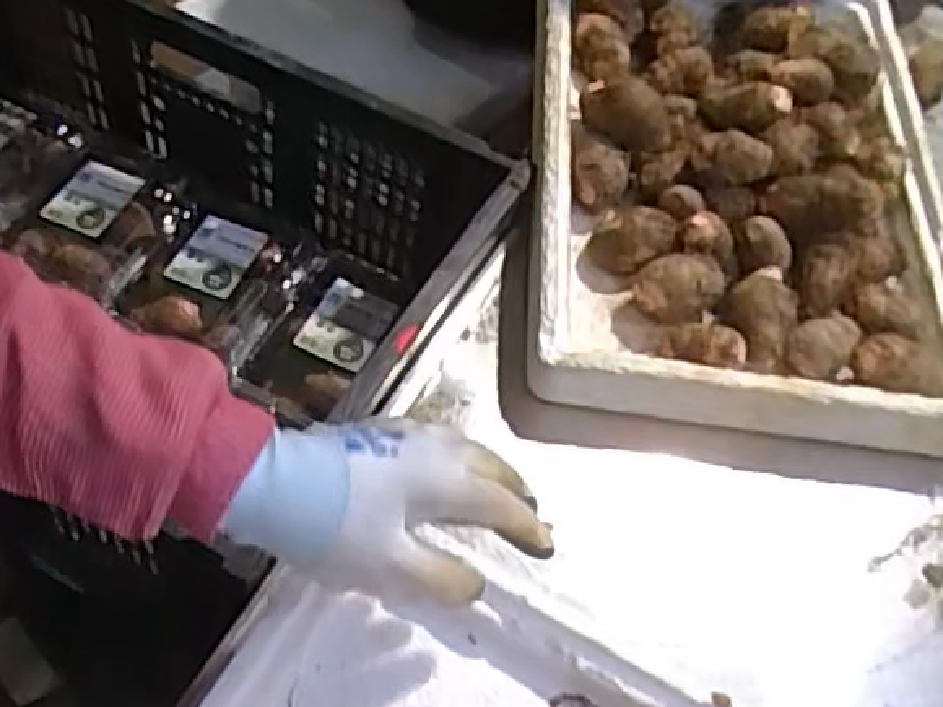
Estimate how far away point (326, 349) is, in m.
0.820
